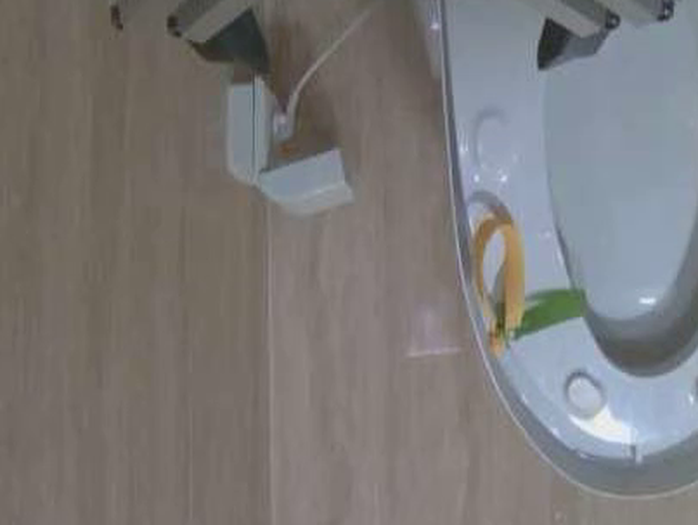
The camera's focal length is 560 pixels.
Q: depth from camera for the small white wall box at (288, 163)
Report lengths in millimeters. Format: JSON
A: {"result_mm": 757}
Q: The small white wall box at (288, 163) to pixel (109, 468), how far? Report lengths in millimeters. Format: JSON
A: {"result_mm": 362}
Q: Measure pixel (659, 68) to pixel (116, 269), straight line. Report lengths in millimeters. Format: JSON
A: {"result_mm": 530}
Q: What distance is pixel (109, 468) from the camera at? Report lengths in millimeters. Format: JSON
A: {"result_mm": 503}
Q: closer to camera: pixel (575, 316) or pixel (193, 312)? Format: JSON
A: {"result": "pixel (575, 316)"}
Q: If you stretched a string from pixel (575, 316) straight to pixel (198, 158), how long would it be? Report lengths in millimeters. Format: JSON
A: {"result_mm": 432}
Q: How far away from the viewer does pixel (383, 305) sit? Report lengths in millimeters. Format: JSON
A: {"result_mm": 864}
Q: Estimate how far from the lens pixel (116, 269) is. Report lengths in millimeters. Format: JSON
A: {"result_mm": 510}
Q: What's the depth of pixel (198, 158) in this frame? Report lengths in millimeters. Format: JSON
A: {"result_mm": 657}
